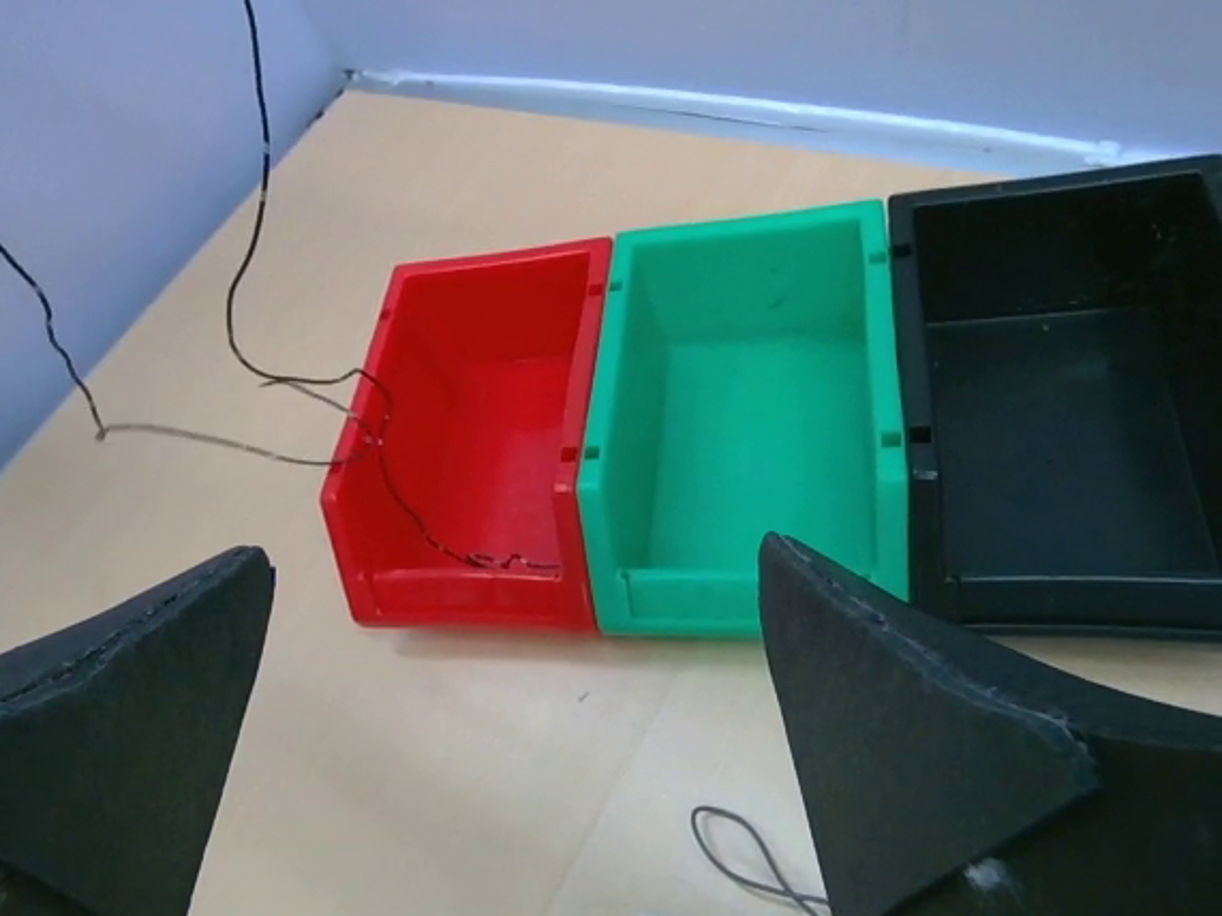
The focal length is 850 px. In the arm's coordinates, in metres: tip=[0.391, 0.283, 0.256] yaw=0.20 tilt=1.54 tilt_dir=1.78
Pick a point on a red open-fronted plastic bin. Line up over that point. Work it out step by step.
Red open-fronted plastic bin: pixel (486, 339)
Where the gripper would land: (725, 851)
Error right in the picture ≈ -0.087 m
Error up in the picture ≈ 0.257 m
Picture right, in the arm's axes = (cos(yaw), sin(yaw)) = (cos(0.20), sin(0.20)) = (0.980, 0.199)
Picture up, in the arm's axes = (-sin(yaw), cos(yaw)) = (-0.199, 0.980)
Move = error right × picture right + error up × picture up = -0.087 × (0.980, 0.199) + 0.257 × (-0.199, 0.980) = (-0.136, 0.235) m
New position = tip + move = (0.391, 0.283) + (-0.136, 0.235) = (0.255, 0.518) m
Distance to move = √((-0.136)² + 0.235²) = 0.272 m
Lined up before moving (within 0.02 m)? 0.272 ≥ 0.02, so no
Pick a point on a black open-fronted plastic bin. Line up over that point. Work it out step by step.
Black open-fronted plastic bin: pixel (1058, 300)
Where the gripper would land: (725, 851)
Error right in the picture ≈ 0.185 m
Error up in the picture ≈ 0.207 m
Picture right, in the arm's axes = (cos(yaw), sin(yaw)) = (cos(0.20), sin(0.20)) = (0.980, 0.199)
Picture up, in the arm's axes = (-sin(yaw), cos(yaw)) = (-0.199, 0.980)
Move = error right × picture right + error up × picture up = 0.185 × (0.980, 0.199) + 0.207 × (-0.199, 0.980) = (0.140, 0.240) m
New position = tip + move = (0.391, 0.283) + (0.140, 0.240) = (0.531, 0.523) m
Distance to move = √(0.140² + 0.240²) = 0.278 m
Lined up before moving (within 0.02 m)? 0.278 ≥ 0.02, so no
